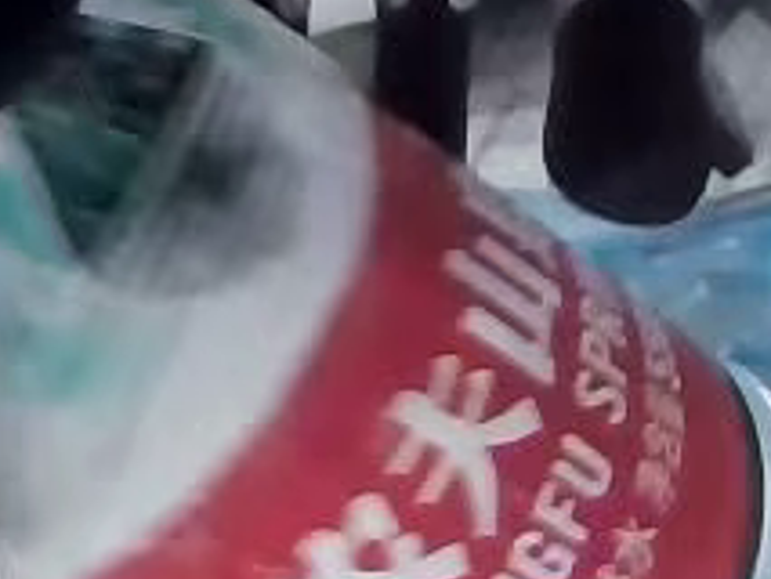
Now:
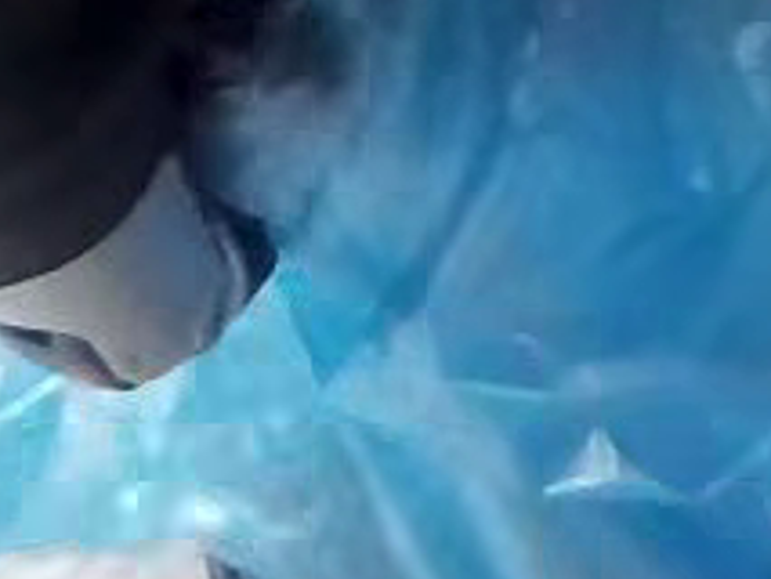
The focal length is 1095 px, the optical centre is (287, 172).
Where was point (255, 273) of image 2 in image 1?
on the gripper
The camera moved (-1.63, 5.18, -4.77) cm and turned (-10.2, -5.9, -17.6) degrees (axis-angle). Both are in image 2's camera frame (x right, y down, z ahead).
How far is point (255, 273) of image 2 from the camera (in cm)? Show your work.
Same point in image 1: it moves with the camera, so can't triangulate
Depth ≈ 10.8 cm
